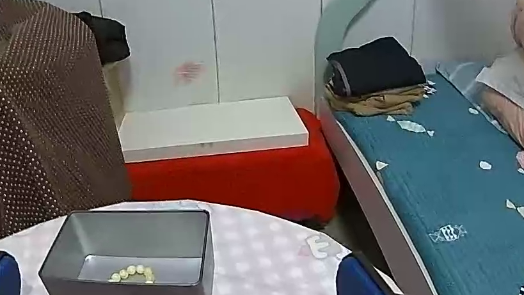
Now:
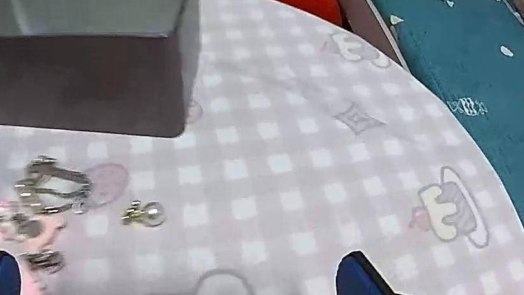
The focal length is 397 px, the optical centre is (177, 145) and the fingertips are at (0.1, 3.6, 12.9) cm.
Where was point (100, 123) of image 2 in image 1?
out of view
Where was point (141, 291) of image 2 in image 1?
out of view
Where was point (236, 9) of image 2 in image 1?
[237, 227]
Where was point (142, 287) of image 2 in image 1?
out of view
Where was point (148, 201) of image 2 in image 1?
out of view
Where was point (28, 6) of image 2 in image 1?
[91, 239]
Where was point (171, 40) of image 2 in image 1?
[199, 283]
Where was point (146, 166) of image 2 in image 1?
out of view
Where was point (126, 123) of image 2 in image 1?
out of view
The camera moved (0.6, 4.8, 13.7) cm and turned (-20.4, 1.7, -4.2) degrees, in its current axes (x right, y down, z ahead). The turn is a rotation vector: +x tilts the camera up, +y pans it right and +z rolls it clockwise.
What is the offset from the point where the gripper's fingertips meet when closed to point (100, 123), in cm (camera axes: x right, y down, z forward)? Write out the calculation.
Match in image 1: out of view, so can't triangulate
Estimated depth ≈ 22.0 cm
Right of the camera = (x - centre x) · depth / focal length = (100 - 177) · 22.0 / 397 = -4.3 cm
Down from the camera = (y - centre y) · depth / focal length = (123 - 145) · 22.0 / 397 = -1.2 cm
Offset = (right, down, depth) - fingertips = (-4.3, -1.2, 22.0) - (0.1, 3.6, 12.9) = (-4.4, -4.8, 9.1) cm
Between the fingers? no
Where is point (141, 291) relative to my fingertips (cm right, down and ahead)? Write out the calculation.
Match in image 1: out of view, so can't triangulate
Estimated depth ≈ 16.5 cm
Right of the camera ≈ -1.6 cm
Down from the camera ≈ 6.4 cm
Offset = (right, down, depth) - fingertips = (-1.6, 6.4, 16.5) - (0.1, 3.6, 12.9) = (-1.7, 2.8, 3.6) cm
Between the fingers? no
